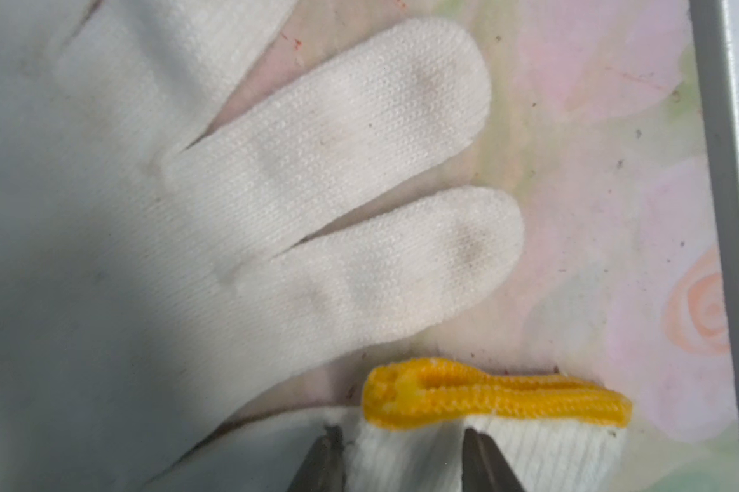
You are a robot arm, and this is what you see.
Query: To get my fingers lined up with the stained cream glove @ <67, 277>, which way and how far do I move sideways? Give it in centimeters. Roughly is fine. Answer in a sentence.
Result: The lateral move that lines the hand up with the stained cream glove @ <67, 277> is 7 cm left.
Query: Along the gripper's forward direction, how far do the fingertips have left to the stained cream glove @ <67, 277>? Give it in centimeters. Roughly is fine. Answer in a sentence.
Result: The approach depth from the fingertips to the stained cream glove @ <67, 277> is about 1 cm.
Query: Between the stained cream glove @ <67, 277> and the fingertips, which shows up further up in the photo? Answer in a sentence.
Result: The stained cream glove @ <67, 277> is further up in the photo.
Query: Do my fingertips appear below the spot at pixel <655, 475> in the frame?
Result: No.
